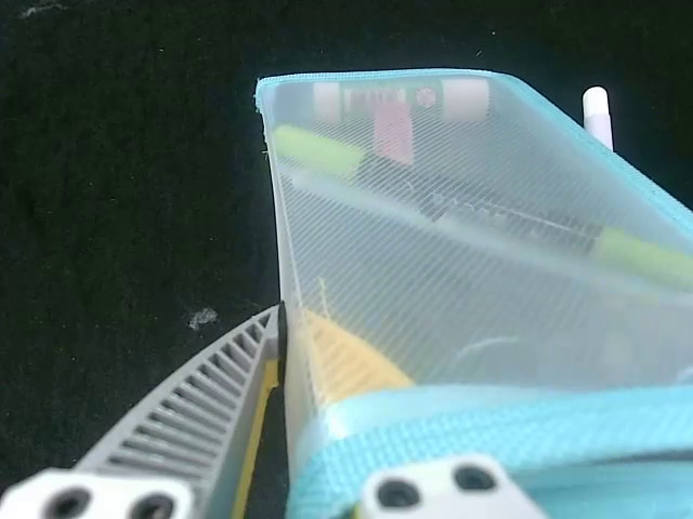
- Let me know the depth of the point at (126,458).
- 0.080 metres
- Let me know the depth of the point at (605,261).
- 0.187 metres
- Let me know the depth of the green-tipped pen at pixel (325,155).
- 0.221 metres
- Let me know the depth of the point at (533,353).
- 0.161 metres
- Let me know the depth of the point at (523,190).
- 0.214 metres
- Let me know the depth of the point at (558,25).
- 0.246 metres
